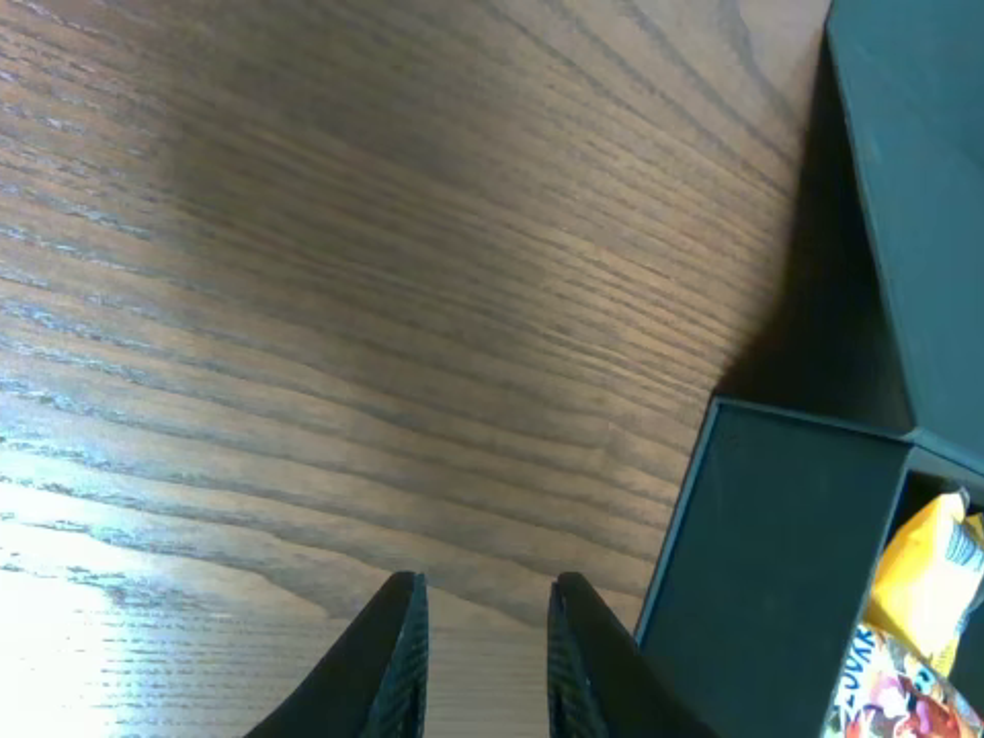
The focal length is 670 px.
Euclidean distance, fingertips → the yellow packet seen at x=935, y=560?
About 27.3 centimeters
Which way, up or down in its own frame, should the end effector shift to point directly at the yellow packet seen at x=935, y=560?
Down
